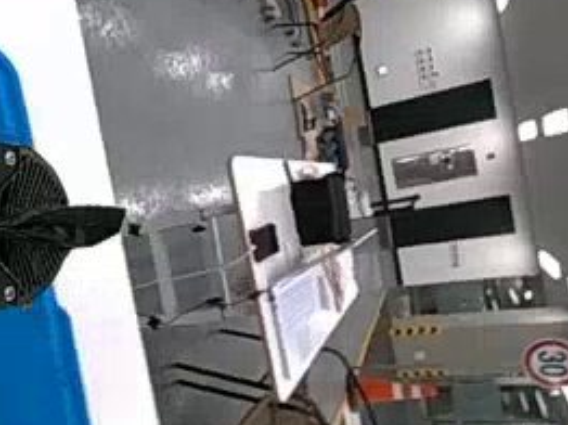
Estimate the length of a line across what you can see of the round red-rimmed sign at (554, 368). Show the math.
True size ≈ 46.5 cm
Opposite edges: (554, 339), (554, 389)
Size in the image = 389 − 339 = 50 px
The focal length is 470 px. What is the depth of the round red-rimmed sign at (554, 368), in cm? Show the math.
Depth = focal length × true size / size in the image = 470 × 46.5 / 50 = 437.1 cm
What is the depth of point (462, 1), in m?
7.78
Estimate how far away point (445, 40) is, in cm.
798.2
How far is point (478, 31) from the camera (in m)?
7.82
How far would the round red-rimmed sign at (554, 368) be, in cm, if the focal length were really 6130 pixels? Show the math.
Depth = focal length × true size / size in the image = 6130 × 46.5 / 50 = 5700.9 cm
